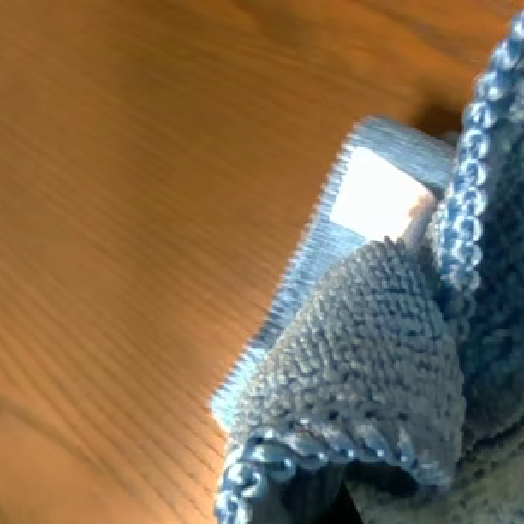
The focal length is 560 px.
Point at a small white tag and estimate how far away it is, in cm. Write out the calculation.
Pixel: (382, 199)
Edge pixels: (343, 181), (418, 219)
Apparent size = √((418 - 343)² + (219 - 181)²) = 84 px
True size ≈ 2.1 cm
Depth = focal length × true size / apparent size = 560 × 2.1 / 84 = 14.0 cm
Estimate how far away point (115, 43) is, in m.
0.218
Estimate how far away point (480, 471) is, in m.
0.128
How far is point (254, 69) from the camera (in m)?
0.187
